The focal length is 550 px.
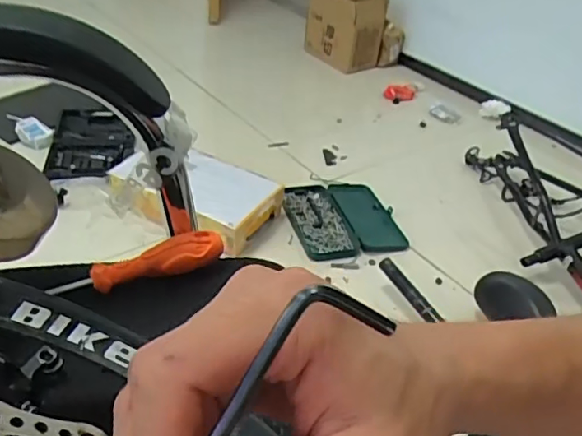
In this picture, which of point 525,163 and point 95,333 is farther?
point 525,163

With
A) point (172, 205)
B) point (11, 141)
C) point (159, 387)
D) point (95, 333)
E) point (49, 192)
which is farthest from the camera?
point (11, 141)

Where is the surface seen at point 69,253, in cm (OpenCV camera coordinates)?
(-50.7, 8.2, 124.5)

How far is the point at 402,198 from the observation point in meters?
1.47

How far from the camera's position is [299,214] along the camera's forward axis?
128.6 centimetres

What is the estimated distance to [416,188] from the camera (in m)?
1.50

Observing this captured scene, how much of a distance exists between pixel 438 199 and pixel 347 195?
246 millimetres

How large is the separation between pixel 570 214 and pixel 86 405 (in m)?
1.28

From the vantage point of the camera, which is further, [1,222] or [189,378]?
[1,222]

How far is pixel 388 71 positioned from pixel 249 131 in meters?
0.68

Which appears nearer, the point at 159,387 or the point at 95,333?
the point at 159,387

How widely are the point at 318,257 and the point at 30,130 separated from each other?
0.83m

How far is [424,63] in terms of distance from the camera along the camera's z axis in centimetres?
192.5

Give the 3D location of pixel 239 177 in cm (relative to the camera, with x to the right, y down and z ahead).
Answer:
(-11.8, -9.3, 125.6)

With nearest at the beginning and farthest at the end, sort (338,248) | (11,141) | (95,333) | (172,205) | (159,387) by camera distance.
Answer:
(159,387), (95,333), (172,205), (338,248), (11,141)

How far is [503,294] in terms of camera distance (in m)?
1.08

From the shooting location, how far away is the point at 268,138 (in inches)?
62.27

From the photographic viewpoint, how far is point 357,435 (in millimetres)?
153

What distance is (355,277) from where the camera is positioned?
1181mm

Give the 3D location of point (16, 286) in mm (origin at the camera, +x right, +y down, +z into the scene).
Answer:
(-159, 40, 312)

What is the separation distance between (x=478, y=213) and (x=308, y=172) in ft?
1.47

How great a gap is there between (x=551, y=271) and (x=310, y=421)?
1.22m

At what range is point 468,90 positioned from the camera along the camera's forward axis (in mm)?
1839
